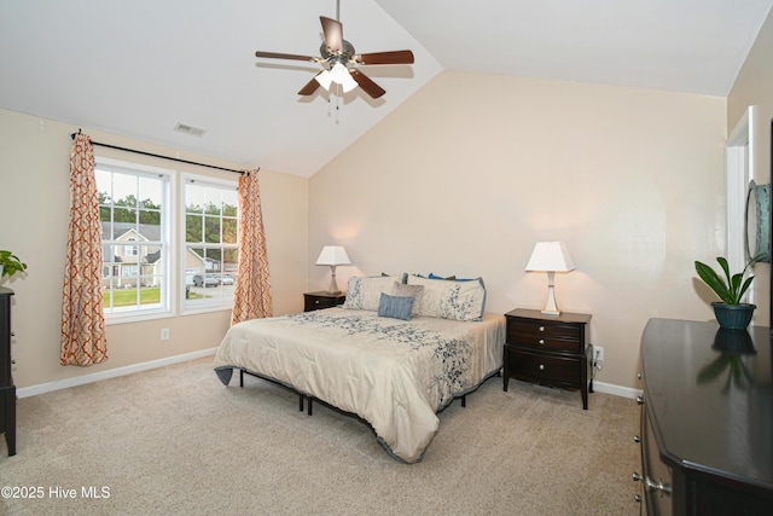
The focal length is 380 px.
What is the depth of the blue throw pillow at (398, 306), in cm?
377.3
